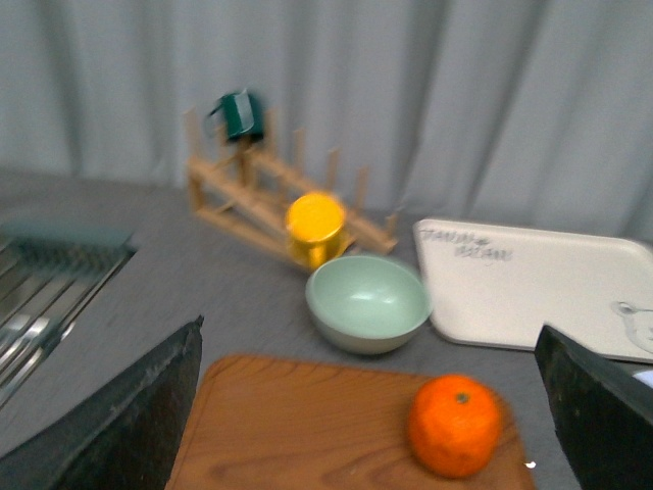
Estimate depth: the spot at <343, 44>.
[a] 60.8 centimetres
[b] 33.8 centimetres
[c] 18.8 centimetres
[a]

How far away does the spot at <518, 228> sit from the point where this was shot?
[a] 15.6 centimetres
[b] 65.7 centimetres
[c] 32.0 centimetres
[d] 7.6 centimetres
[b]

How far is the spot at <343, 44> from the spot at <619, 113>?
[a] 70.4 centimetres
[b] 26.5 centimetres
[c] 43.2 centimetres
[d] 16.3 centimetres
[c]

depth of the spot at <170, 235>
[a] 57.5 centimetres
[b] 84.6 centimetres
[a]

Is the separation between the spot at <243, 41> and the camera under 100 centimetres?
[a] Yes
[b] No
[a]

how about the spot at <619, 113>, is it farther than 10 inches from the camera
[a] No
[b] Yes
[b]

